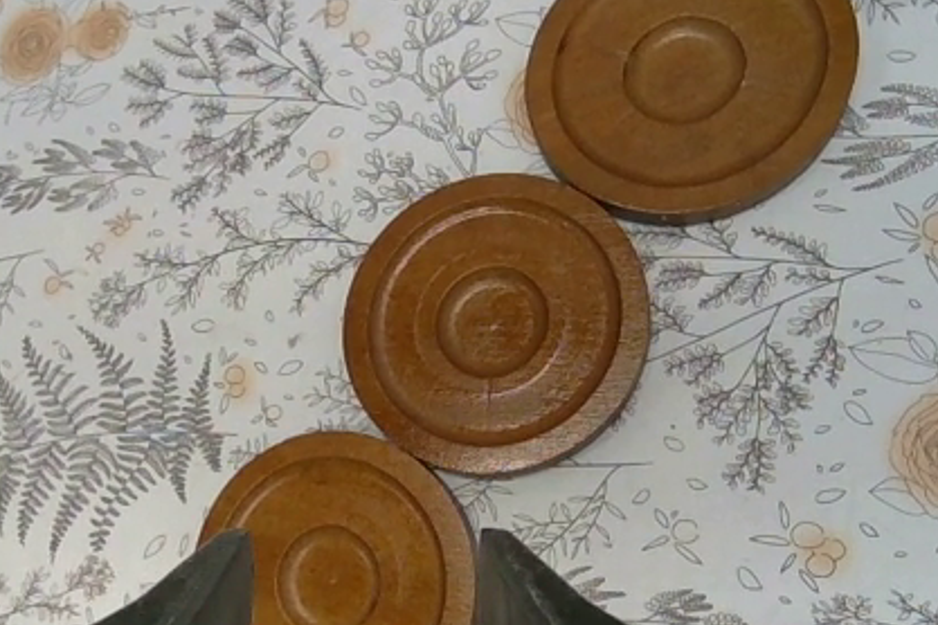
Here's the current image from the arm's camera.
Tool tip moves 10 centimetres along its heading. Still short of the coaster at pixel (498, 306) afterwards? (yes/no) Yes
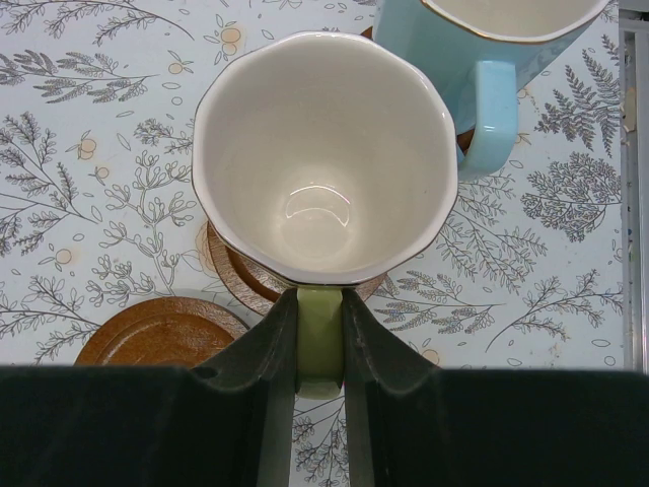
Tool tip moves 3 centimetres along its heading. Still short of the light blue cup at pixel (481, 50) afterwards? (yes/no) Yes
